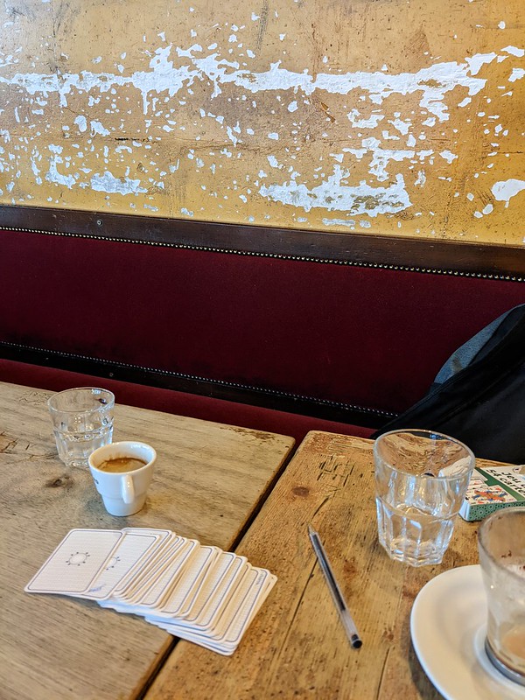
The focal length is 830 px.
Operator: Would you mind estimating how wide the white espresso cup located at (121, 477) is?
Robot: 6.3 centimetres
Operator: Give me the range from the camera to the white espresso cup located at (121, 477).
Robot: 68.7 centimetres
